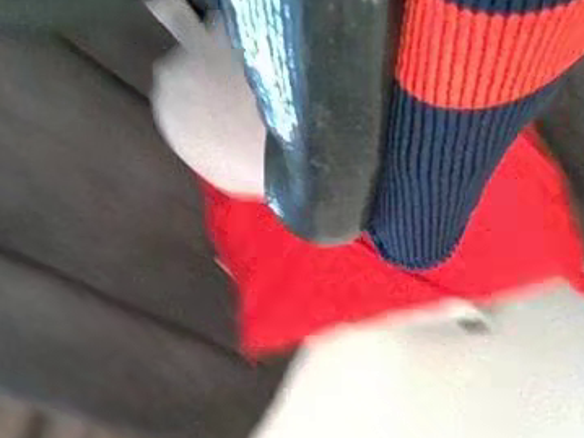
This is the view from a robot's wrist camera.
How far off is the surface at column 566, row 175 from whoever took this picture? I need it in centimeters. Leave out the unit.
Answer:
82.7
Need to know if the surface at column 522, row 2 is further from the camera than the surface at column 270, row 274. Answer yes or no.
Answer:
No
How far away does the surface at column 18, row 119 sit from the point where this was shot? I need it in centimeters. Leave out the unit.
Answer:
92.4
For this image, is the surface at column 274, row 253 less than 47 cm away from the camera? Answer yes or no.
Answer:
No
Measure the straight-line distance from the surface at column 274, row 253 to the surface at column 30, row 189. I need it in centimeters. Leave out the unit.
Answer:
35.2
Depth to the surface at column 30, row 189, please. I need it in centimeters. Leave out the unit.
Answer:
94.1
